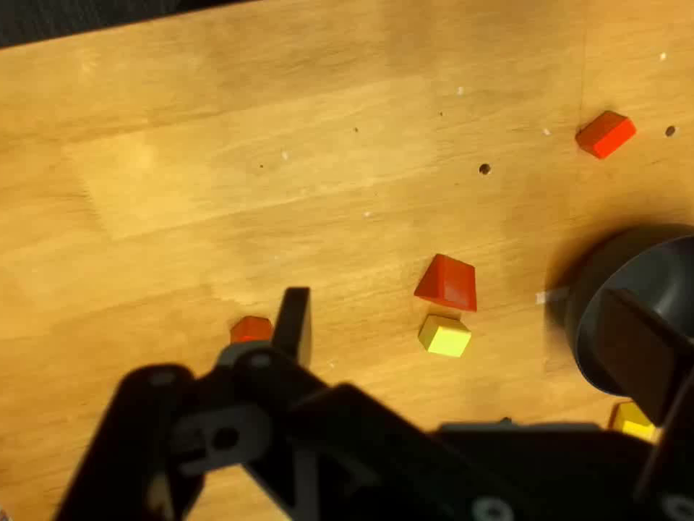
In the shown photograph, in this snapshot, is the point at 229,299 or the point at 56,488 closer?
the point at 229,299

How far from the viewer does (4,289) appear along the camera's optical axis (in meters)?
0.434

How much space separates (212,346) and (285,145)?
0.652 feet

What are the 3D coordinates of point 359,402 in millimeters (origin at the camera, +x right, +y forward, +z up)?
(2, 92, -25)

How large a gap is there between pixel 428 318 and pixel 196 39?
29.9cm

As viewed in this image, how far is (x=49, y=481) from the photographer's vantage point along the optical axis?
54.0 centimetres

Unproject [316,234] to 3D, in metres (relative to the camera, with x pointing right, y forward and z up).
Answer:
(-0.025, 0.443, 0.022)

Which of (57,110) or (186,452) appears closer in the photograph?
(186,452)

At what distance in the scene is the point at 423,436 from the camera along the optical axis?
8.4cm

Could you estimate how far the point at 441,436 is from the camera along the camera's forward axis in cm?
9.4

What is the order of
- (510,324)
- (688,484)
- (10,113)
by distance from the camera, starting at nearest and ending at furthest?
(688,484) → (10,113) → (510,324)

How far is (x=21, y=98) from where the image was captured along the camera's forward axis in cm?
36.8

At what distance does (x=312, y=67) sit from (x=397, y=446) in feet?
1.126

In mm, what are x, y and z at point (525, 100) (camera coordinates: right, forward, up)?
(138, 408, 124)

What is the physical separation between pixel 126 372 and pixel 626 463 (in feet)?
1.559

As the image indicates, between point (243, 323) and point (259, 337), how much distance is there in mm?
24

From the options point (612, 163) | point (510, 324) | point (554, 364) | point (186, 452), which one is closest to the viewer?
point (186, 452)

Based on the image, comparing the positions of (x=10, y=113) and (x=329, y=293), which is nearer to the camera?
(x=10, y=113)

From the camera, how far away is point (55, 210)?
1.339 ft

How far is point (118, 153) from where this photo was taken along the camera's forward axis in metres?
0.393

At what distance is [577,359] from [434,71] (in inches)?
10.76

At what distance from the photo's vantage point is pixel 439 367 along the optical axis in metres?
0.529

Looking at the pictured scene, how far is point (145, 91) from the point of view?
1.230 ft
